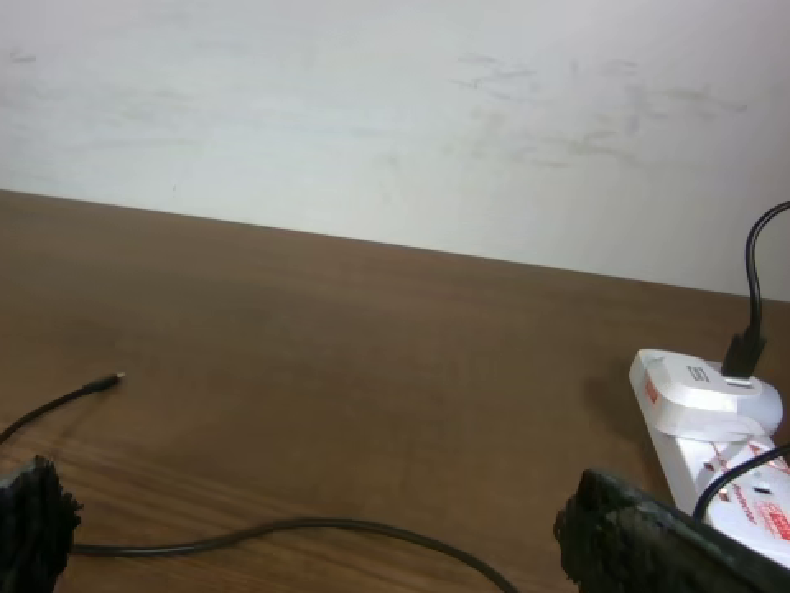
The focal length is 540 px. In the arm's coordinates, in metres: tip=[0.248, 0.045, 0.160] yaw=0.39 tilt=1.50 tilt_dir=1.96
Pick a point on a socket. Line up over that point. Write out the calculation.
Socket: pixel (729, 462)
Going straight down, the gripper lands: below the image
Offset right in the image ~ 0.240 m
Offset up in the image ~ 0.159 m
Image right, in the arm's axes = (cos(yaw), sin(yaw)) = (cos(0.39), sin(0.39)) = (0.925, 0.380)
Image up, in the arm's axes = (-sin(yaw), cos(yaw)) = (-0.380, 0.925)
Move = offset right * image right + offset up * image up = 0.240 * (0.925, 0.380) + 0.159 * (-0.380, 0.925) = (0.162, 0.238) m
New position = tip + move = (0.248, 0.045) + (0.162, 0.238) = (0.410, 0.283) m
Distance to move = sqrt(0.162**2 + 0.238**2) = 0.288 m
Lined up before the move (within 0.02 m)? 0.288 >= 0.02, so no
